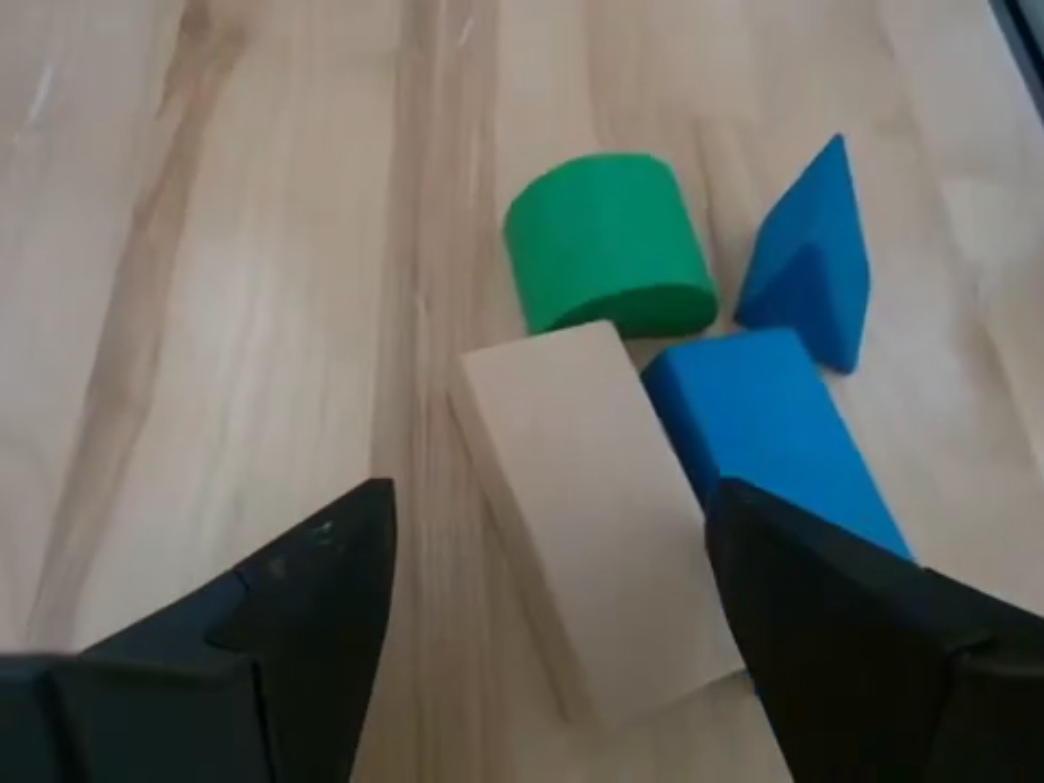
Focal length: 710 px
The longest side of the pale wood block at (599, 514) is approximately 60 millimeters.
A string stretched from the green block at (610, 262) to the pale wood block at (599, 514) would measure 45 millimeters.
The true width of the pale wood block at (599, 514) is 31 millimeters.
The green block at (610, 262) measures 34 millimeters across.
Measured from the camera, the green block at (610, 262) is 125 millimeters away.
